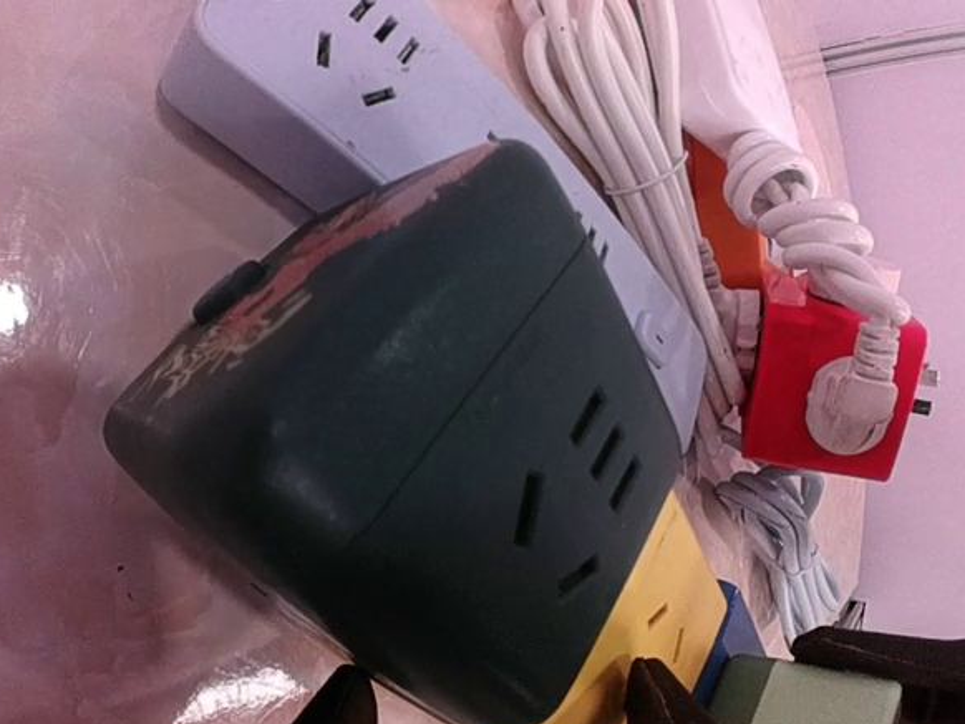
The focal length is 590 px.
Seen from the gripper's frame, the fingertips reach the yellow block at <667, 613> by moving 3.3 centimeters right, 0.3 centimeters up and 1.4 centimeters forward.
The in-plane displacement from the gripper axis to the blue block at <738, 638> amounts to 6.2 centimeters right and 2.6 centimeters down.
